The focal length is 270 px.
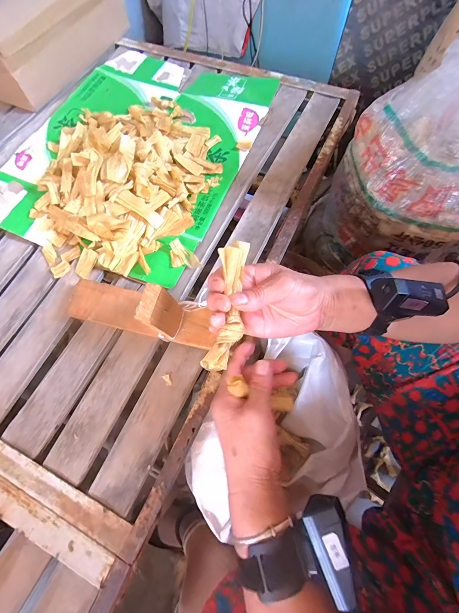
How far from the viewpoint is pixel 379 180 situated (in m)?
0.41

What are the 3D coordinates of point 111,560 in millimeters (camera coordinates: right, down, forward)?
(-138, 297, 317)

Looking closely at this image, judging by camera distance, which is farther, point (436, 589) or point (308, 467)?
point (308, 467)

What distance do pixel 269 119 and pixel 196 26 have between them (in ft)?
2.31

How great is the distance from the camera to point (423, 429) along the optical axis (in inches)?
15.02

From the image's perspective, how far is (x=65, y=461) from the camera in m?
0.35

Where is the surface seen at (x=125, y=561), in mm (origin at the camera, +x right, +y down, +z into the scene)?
(-122, 297, 315)

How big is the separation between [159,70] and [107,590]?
0.92 m

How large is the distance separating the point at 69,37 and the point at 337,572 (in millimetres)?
983

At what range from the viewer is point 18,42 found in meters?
0.51

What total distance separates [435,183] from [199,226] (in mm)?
350

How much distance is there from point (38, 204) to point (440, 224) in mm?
655

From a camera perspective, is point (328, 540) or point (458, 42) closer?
point (328, 540)

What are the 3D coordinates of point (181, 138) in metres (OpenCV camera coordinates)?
(-0.092, -0.323, 0.520)

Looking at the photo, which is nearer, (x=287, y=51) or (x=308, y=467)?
(x=308, y=467)

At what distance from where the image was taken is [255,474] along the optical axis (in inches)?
9.49

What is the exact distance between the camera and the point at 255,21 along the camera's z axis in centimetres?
83.8

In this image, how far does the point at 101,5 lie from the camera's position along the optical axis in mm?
614

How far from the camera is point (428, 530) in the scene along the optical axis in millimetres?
332

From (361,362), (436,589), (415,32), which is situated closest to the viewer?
(436,589)

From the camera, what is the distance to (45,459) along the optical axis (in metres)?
0.36

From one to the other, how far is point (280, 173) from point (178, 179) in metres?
0.19

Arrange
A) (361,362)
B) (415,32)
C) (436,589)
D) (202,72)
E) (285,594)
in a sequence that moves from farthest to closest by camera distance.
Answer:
(415,32) → (202,72) → (361,362) → (436,589) → (285,594)
